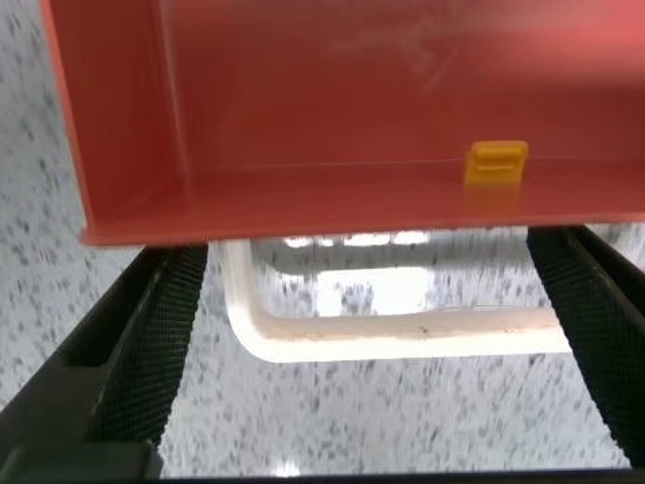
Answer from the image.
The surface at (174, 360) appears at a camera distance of 0.100 metres.
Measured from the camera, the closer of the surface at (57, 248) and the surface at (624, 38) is the surface at (624, 38).
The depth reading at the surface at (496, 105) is 0.152 metres.
